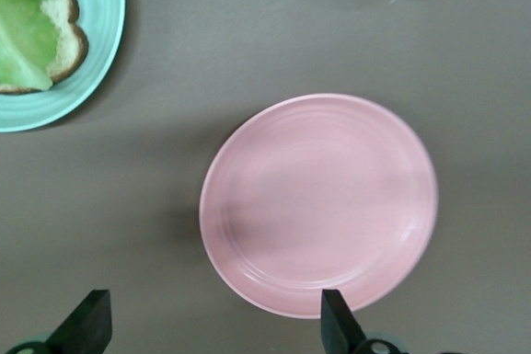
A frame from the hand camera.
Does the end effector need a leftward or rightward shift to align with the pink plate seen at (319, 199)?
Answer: For the pink plate, it's right.
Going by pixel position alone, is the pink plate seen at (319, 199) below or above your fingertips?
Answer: The pink plate seen at (319, 199) appears above the fingertips in the photo.
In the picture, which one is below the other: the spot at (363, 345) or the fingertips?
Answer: In the picture, the spot at (363, 345) is below the fingertips.
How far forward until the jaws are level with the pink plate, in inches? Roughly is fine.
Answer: Roughly 6 inches ahead of the tips.
